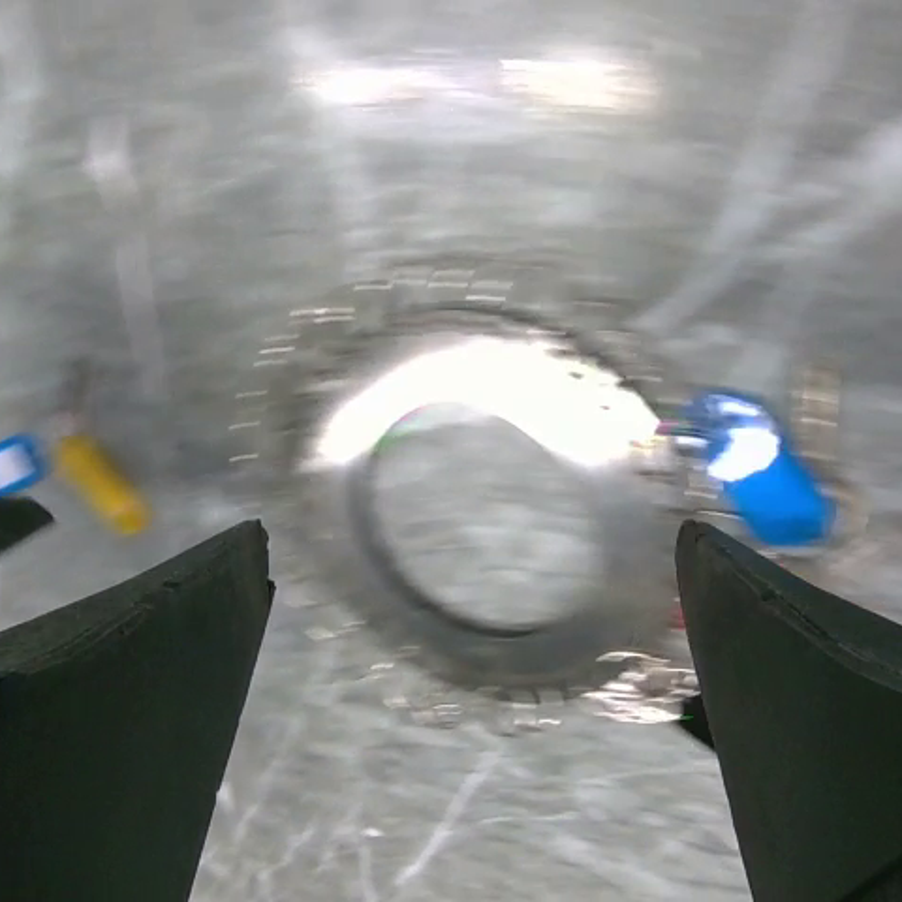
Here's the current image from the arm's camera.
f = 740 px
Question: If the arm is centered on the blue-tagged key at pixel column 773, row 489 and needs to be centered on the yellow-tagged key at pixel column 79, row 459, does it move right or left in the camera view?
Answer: left

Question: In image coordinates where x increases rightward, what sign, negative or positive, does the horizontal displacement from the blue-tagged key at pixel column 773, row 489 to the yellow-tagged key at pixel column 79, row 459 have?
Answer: negative

